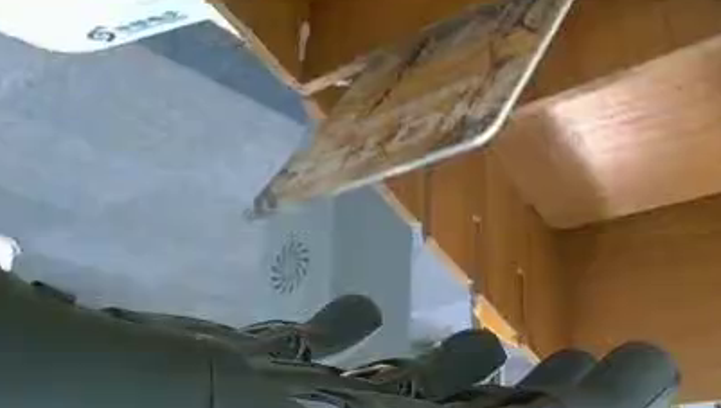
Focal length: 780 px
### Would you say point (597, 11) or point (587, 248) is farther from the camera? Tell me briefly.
Between point (597, 11) and point (587, 248), the greater distance from the camera belongs to point (587, 248).

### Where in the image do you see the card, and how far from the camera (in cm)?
(432, 92), 13 cm

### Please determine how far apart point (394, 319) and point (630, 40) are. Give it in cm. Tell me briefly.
Straight-line distance, point (394, 319) to point (630, 40): 121 cm.

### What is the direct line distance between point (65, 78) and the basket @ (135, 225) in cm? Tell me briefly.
I can't spot any basket.

